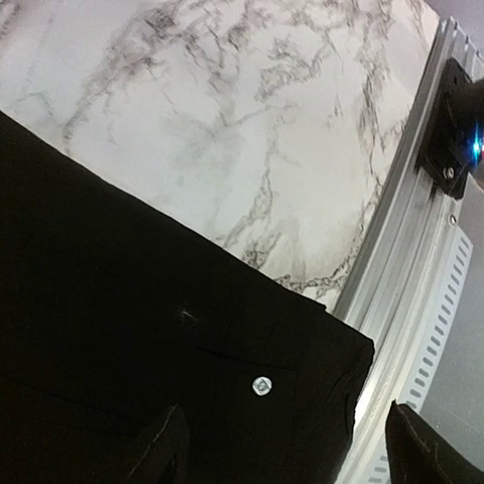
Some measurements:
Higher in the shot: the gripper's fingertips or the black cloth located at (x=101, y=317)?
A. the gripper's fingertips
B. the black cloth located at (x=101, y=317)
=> B.
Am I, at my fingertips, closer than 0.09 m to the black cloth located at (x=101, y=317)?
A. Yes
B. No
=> B.
